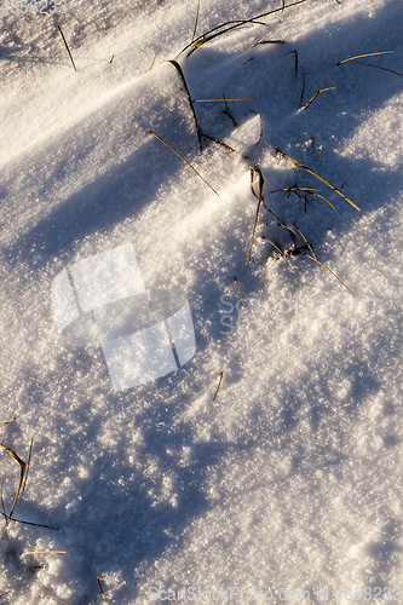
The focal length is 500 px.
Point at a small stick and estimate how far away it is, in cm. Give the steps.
Pixel: (259, 202)
Edge pixels: (249, 261), (258, 166)
Span in the image = sqrt((258 - 249)**2 + (261 - 166)**2) = 95 px
Real span ~ 8.8 cm
Distance from the camera = focal length * real span / span in the image = 500 * 8.8 / 95 = 46.3 cm
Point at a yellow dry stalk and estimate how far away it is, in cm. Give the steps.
Pixel: (315, 174)
Edge pixels: (277, 149), (360, 208)
Span in the image = sqrt((360 - 277)**2 + (208 - 149)**2) = 102 px
Real span ~ 9.7 cm
Distance from the camera = focal length * real span / span in the image = 500 * 9.7 / 102 = 47.5 cm
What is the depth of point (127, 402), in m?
0.462
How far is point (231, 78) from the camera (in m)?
0.484
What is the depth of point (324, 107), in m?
0.491
